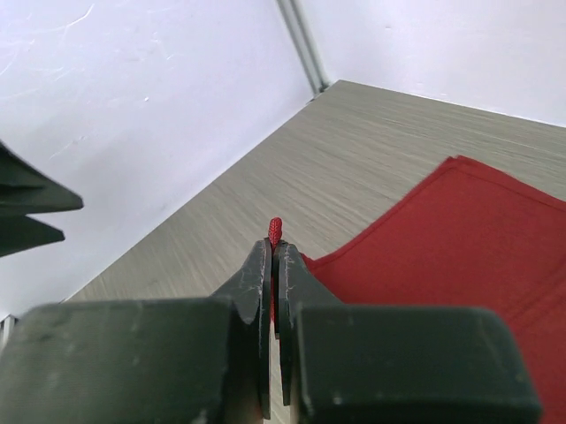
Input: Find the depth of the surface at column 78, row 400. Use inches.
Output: The depth is 1.1 in.
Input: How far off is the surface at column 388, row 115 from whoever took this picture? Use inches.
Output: Looks like 21.1 in.
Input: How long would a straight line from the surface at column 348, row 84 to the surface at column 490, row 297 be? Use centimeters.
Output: Somewhere around 47.0 cm.
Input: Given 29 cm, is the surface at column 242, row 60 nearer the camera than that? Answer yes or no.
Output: no
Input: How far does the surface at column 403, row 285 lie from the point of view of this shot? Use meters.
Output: 0.342 m.
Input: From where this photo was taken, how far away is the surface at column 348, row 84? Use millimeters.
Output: 646 mm from the camera.
